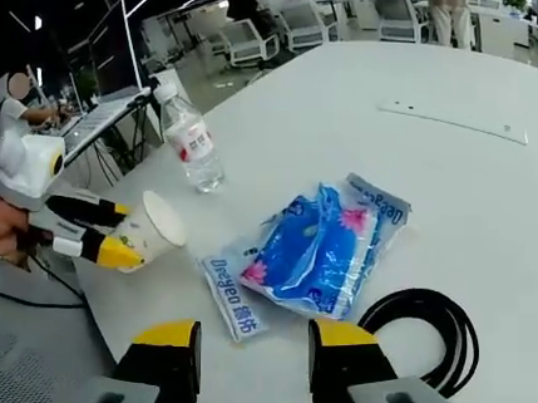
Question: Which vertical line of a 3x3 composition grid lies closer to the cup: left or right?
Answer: Left.

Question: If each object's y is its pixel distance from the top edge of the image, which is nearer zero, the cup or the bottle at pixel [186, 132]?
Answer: The bottle.

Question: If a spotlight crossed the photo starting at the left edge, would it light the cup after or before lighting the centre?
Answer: Before.

